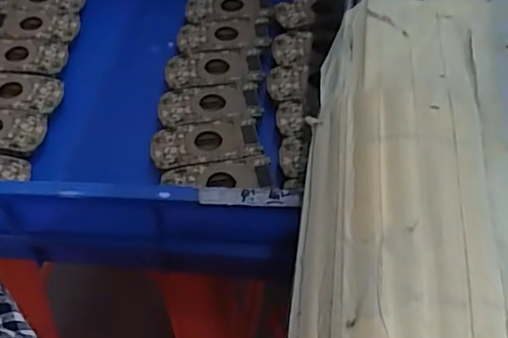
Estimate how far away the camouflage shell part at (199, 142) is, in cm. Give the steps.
Endpoints: (150, 151), (257, 134)
True size ≈ 9.8 cm
Apparent size = √((257 - 150)² + (151 - 134)²) = 108 px
Focal length ≈ 570 px
Depth = focal length × true size / apparent size = 570 × 9.8 / 108 = 51.7 cm
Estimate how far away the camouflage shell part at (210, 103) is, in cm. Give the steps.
Endpoints: (157, 111), (259, 98)
True size ≈ 9.9 cm
Apparent size = √((259 - 157)² + (111 - 98)²) = 103 px
Depth = focal length × true size / apparent size = 570 × 9.9 / 103 = 54.8 cm
